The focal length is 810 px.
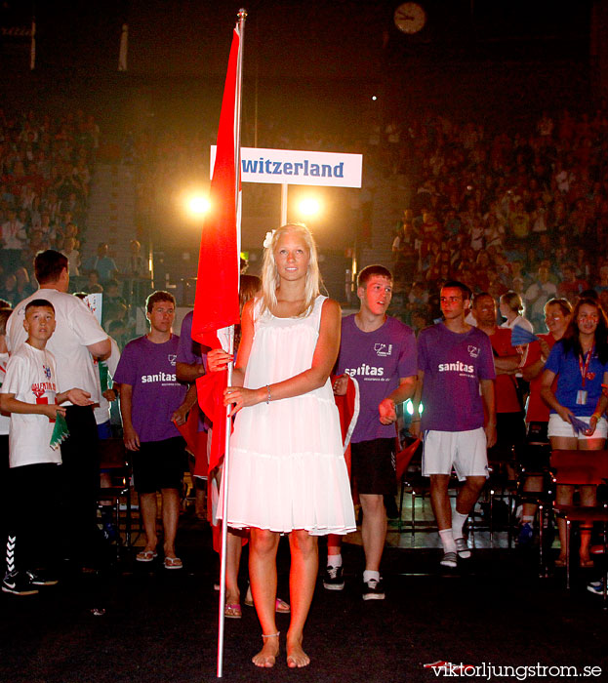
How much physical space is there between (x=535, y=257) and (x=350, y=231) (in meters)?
3.42

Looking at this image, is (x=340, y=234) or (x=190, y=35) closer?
(x=340, y=234)

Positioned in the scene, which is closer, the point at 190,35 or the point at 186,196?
the point at 186,196

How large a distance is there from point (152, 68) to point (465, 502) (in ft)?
52.0

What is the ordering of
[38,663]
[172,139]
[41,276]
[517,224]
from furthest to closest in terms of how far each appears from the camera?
[172,139] > [517,224] > [41,276] > [38,663]

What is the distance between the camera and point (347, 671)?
3.61 m

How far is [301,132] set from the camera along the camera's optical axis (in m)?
17.7

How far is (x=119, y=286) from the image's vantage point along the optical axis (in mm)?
12008

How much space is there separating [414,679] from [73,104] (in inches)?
668

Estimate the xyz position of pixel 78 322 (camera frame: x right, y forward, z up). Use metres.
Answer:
(-1.47, 5.33, 0.12)

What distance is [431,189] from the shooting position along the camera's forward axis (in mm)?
14867

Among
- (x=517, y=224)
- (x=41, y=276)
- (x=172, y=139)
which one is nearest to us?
(x=41, y=276)

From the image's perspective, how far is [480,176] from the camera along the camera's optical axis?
15.2m

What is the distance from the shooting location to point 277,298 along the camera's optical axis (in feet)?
12.8

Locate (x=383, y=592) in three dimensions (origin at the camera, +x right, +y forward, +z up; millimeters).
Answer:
(475, 4895, -1509)

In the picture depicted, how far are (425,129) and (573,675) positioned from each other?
45.9 ft

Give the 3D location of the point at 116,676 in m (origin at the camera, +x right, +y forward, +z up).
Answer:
(-0.80, 3.49, -1.44)

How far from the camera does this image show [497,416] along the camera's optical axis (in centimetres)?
759

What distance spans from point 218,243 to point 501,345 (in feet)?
14.9

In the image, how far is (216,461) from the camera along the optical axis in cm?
373

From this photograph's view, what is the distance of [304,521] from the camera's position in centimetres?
359

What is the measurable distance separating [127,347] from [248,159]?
1.67 metres

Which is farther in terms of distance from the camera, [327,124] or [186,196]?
[327,124]
